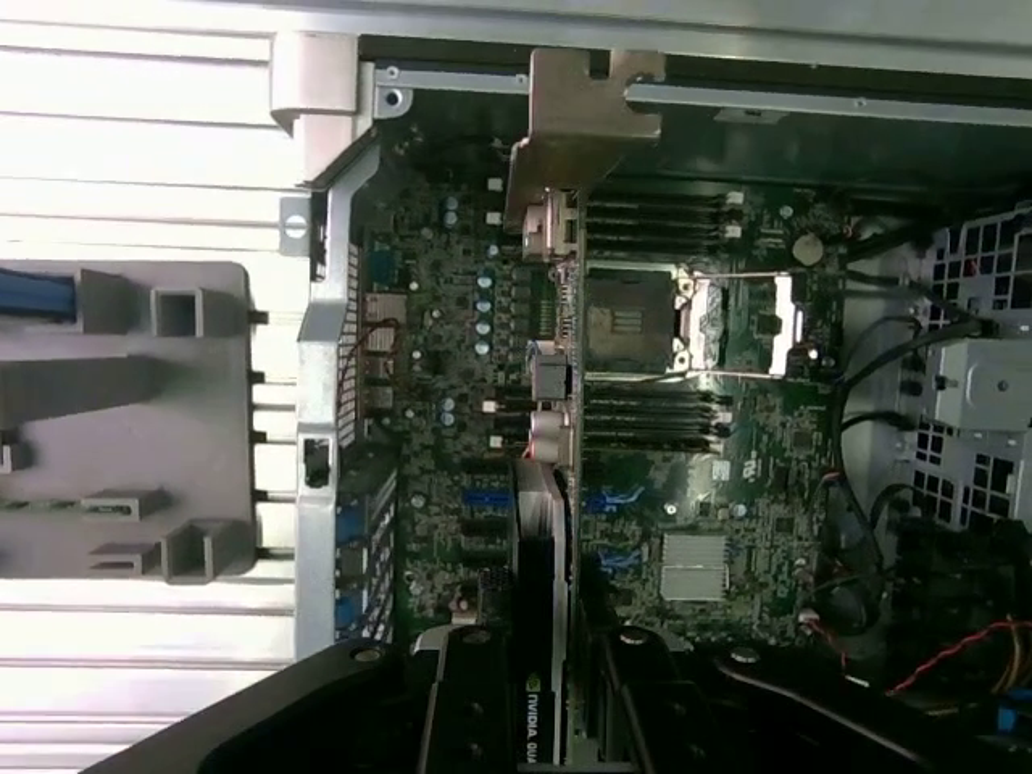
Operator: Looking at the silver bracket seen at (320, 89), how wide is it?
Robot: around 1.5 in
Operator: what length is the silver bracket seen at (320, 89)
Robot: around 2.2 in
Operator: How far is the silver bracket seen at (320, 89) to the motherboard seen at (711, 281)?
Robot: around 10.2 in
